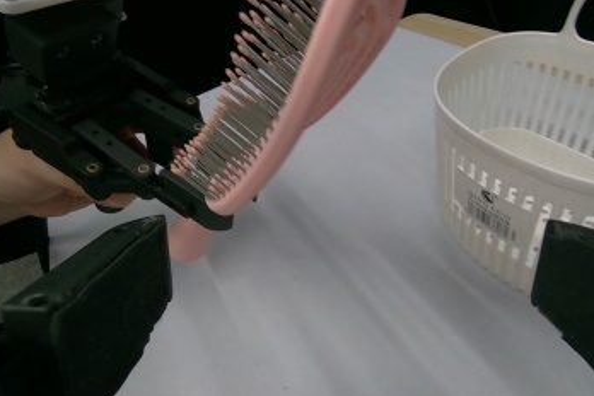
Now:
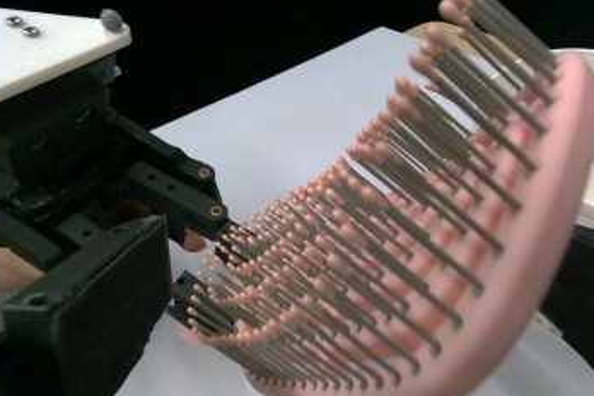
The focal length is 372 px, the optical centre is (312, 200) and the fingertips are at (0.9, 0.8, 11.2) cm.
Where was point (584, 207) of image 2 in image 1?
[511, 161]
